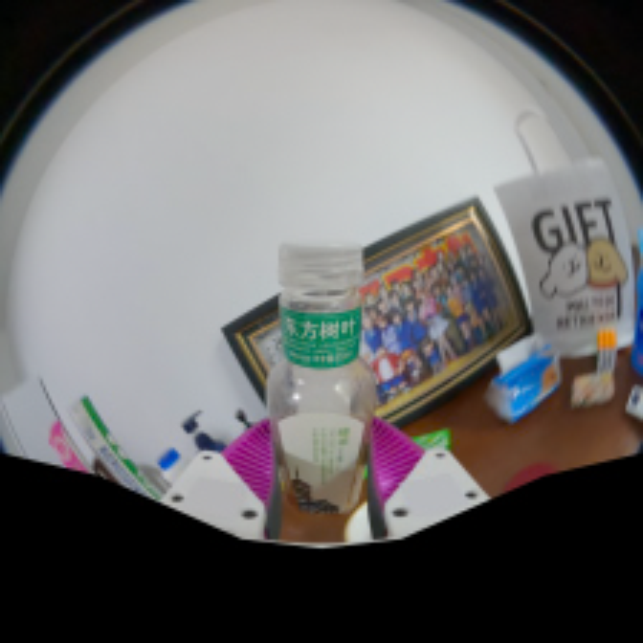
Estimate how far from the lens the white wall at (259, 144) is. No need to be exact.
Roughly 44 cm.
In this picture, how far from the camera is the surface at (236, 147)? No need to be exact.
Roughly 44 cm.
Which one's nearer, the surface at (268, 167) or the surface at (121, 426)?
The surface at (268, 167).
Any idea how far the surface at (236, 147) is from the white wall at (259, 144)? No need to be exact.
Roughly 5 cm.
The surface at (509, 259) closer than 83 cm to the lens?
Yes.
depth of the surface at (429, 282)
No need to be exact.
Roughly 45 cm.
